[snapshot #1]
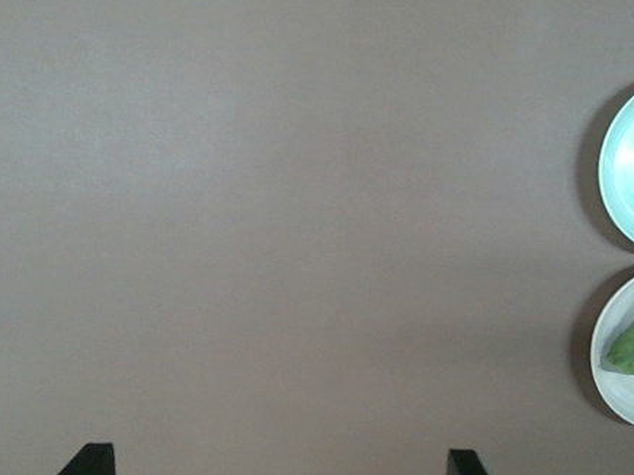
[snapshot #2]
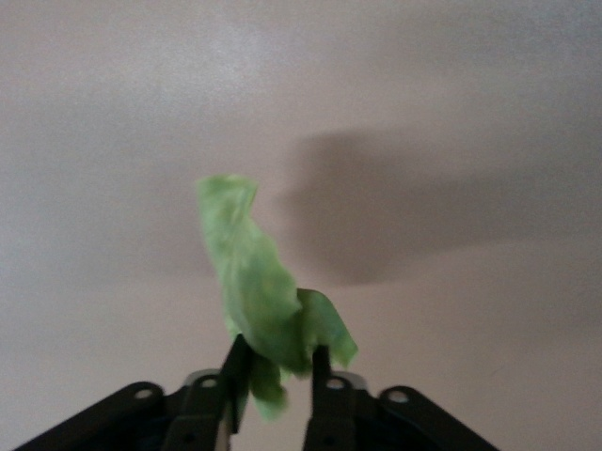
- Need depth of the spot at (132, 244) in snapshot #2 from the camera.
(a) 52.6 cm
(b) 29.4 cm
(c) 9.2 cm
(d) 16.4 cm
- b
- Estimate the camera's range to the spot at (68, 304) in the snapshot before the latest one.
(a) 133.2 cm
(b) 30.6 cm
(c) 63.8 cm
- c
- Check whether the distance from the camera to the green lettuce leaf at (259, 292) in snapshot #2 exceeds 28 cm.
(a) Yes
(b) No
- b
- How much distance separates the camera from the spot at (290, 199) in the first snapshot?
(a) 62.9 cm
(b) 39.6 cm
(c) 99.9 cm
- a
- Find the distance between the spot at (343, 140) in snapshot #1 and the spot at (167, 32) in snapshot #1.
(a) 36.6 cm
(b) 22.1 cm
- b
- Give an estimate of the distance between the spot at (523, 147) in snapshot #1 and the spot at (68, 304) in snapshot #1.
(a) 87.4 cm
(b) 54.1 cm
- b
